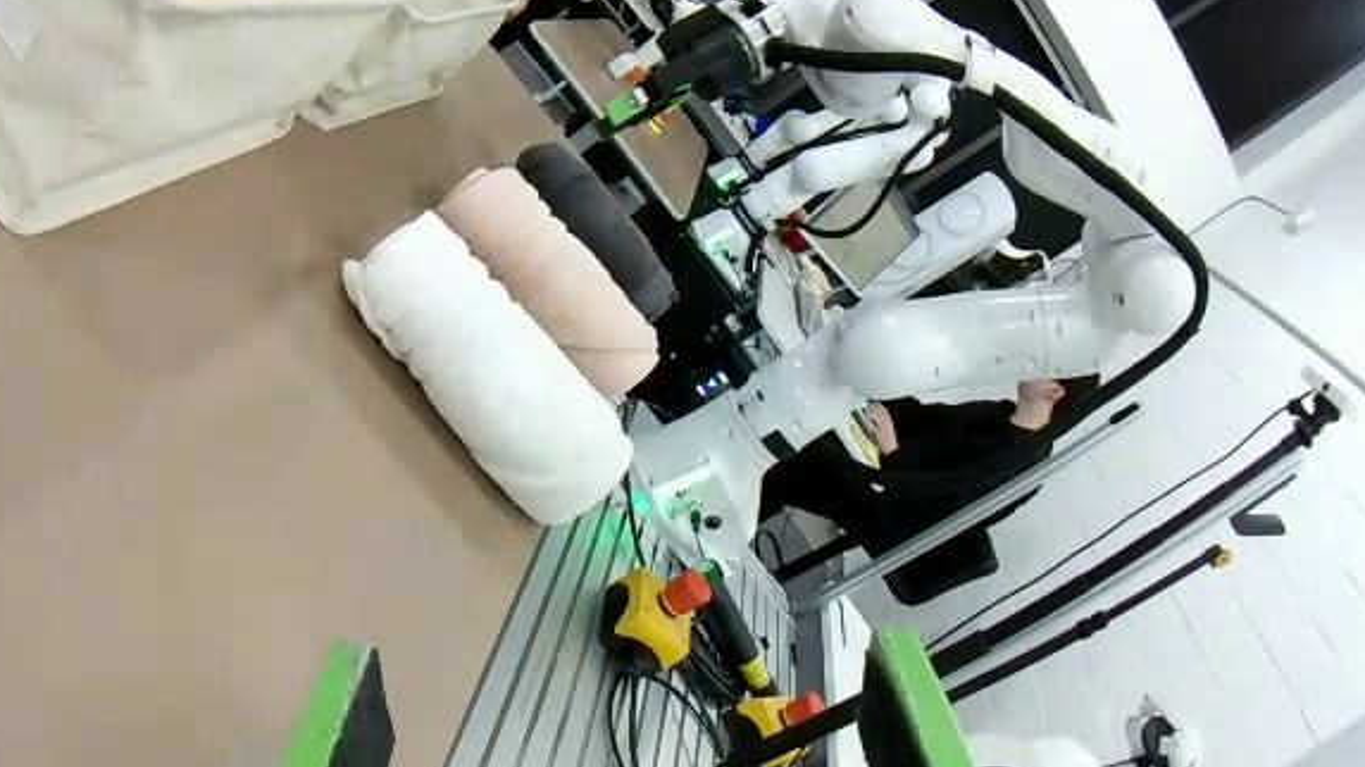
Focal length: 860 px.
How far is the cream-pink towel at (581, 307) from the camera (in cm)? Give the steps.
Actual size ≈ 21.0 cm
Edges: (467, 182), (645, 377)
Apparent size = √((645 - 467)² + (377 - 182)²) = 264 px
Depth = focal length × actual size / apparent size = 860 × 21.0 / 264 = 68.4 cm
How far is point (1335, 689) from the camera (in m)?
1.793
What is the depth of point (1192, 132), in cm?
386.4
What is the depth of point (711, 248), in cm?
207.1
